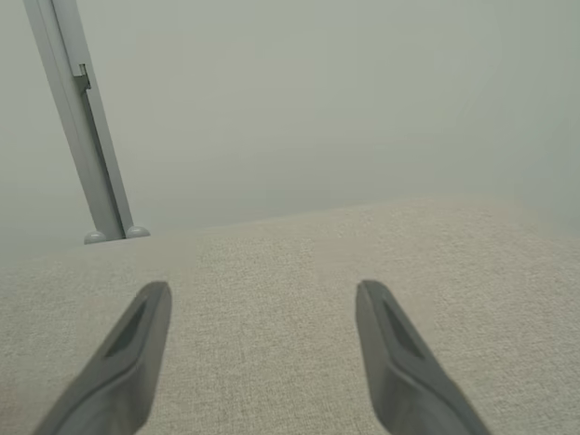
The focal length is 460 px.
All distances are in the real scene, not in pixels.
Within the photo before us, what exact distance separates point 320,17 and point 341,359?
55.5cm

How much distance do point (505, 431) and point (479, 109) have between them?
65.4cm

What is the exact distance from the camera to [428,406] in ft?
0.237

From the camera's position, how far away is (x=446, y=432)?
6.7 cm

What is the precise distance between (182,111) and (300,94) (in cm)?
18.0

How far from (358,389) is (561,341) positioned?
123 mm

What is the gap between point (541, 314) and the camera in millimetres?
290

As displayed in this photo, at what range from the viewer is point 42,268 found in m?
0.390

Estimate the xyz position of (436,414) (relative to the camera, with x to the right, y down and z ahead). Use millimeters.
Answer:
(22, 31, 71)

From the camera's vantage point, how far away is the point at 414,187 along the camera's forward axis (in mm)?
811

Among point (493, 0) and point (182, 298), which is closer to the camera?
point (182, 298)

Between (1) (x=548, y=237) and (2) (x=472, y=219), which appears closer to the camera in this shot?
(1) (x=548, y=237)

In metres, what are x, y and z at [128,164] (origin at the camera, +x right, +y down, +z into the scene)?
(-0.258, -0.084, 0.719)

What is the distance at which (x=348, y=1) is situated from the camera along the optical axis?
0.674 meters

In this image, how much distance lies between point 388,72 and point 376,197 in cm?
20.2

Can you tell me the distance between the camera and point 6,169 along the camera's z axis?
2.255ft

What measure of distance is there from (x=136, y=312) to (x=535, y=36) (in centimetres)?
81.2

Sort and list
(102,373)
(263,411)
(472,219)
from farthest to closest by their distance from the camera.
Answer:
(472,219) → (263,411) → (102,373)

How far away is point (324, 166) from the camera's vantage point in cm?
77.2

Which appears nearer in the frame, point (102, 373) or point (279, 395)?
point (102, 373)

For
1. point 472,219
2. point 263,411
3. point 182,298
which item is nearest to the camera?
point 263,411

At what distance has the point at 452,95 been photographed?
0.755m

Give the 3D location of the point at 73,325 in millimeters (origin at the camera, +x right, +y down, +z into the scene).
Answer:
(-149, 74, 298)
